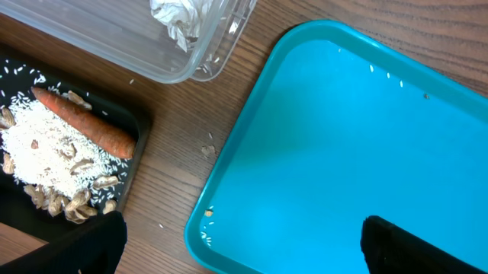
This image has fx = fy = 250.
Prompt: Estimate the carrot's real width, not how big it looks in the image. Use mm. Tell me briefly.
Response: Around 24 mm, I'd say.

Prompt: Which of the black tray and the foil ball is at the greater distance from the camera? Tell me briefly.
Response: Farther: the black tray

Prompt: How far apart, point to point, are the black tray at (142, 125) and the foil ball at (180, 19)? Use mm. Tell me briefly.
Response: Around 117 mm.

